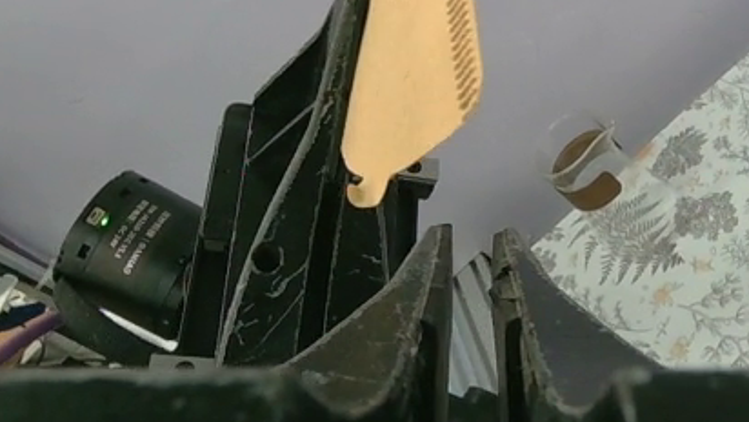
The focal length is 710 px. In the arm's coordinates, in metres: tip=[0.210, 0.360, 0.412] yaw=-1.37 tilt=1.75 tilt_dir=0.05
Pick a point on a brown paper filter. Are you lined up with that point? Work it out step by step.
Brown paper filter: at (417, 75)
Going straight down, the gripper lands at: (470, 244)
Error right in the picture ≈ 0.017 m, after correcting for the viewing angle (in raw pixels, the point is left of the landing spot)
Error up in the picture ≈ 0.006 m
Picture right, in the arm's axes = (cos(yaw), sin(yaw)) = (cos(-1.37), sin(-1.37)) = (0.199, -0.980)
Picture up, in the arm's axes = (-sin(yaw), cos(yaw)) = (0.980, 0.199)
Move = error right · picture right + error up · picture up = 0.017 · (0.199, -0.980) + 0.006 · (0.980, 0.199) = (0.009, -0.015) m
Goal = tip + move = (0.210, 0.360) + (0.009, -0.015) = (0.219, 0.345) m
Length of the move = √(0.009² + (-0.015)²) = 0.017 m
Lined up (within 0.02 m)? 0.017 < 0.02, so yes
